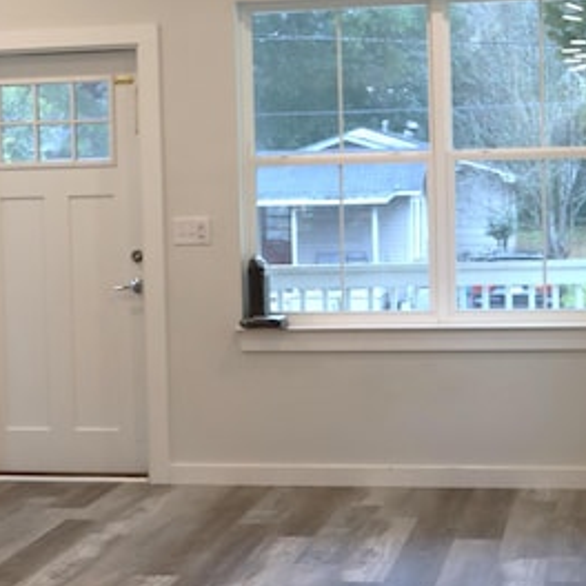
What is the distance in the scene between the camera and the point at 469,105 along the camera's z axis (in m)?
7.45

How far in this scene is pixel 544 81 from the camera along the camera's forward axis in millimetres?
7395

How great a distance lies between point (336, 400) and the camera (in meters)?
7.47

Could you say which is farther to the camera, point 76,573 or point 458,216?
point 458,216

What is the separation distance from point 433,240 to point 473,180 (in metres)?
0.31

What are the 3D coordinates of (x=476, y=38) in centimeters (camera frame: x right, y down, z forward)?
(80, -111, 743)

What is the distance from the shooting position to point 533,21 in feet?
24.2

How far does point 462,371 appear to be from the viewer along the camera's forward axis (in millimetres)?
7378

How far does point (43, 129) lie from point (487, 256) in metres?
2.09

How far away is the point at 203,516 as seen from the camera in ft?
22.5

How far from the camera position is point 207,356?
7544mm

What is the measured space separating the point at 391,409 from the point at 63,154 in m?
1.89

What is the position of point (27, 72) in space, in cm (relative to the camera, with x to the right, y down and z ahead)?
(-122, -102, 771)

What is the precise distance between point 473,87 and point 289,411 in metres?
1.63

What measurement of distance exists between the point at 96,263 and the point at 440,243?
5.13 ft

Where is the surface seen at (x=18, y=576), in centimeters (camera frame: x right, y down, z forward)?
(-95, 98, 583)

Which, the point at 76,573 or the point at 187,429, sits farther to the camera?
the point at 187,429

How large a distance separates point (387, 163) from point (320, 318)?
75 centimetres

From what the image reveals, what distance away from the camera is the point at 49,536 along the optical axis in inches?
256

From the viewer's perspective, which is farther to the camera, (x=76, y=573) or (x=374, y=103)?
(x=374, y=103)

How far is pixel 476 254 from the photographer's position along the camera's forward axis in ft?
24.6
